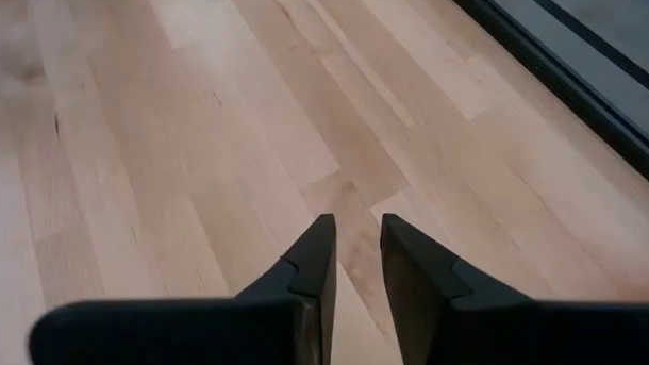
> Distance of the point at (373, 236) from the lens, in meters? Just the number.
0.305
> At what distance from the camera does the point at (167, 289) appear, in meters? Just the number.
0.290
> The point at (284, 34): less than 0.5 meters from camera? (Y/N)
Y.
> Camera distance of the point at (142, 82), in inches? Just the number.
15.2
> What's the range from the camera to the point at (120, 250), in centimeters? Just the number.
30.5
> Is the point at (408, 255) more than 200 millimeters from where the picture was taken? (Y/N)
N.
